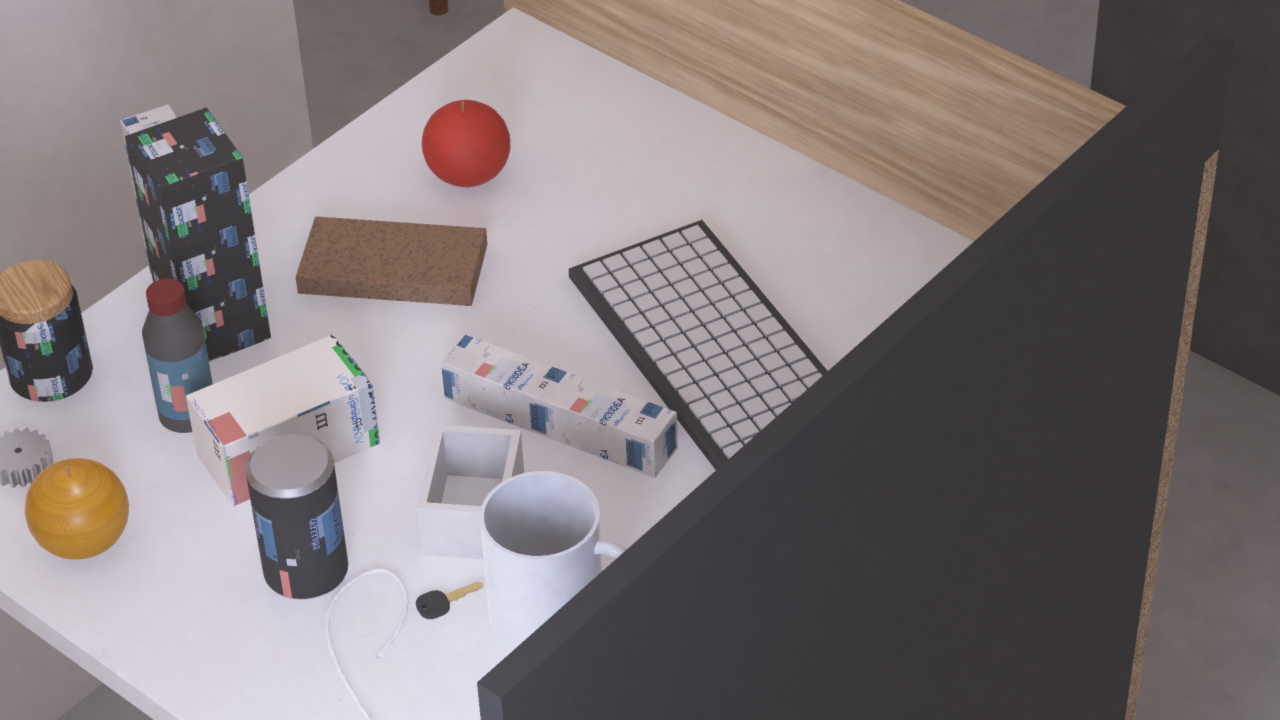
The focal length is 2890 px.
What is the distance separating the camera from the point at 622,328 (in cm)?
240.4

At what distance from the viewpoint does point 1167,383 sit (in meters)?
2.412

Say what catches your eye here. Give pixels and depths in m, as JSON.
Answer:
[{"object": "bottle", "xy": [174, 353], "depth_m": 2.287}, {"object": "jar", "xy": [42, 332], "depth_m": 2.318}]

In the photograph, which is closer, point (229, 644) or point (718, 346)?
point (229, 644)

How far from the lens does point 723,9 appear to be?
2.543m

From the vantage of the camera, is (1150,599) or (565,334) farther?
(1150,599)

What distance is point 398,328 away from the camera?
7.978 ft

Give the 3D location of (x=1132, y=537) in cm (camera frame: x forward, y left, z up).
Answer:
(251.7, -43.0, -15.5)

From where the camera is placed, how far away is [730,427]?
7.603ft

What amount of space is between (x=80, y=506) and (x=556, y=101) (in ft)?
2.178

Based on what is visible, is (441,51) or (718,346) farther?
(441,51)

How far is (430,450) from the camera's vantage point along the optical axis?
225.2cm

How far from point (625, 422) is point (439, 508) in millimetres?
174

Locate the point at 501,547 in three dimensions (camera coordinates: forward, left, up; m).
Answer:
(2.103, 0.101, -0.137)

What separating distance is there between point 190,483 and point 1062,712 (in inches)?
32.10

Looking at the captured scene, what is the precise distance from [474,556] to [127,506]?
0.892 feet

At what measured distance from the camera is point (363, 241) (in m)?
2.481

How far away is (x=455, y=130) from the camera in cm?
251.2
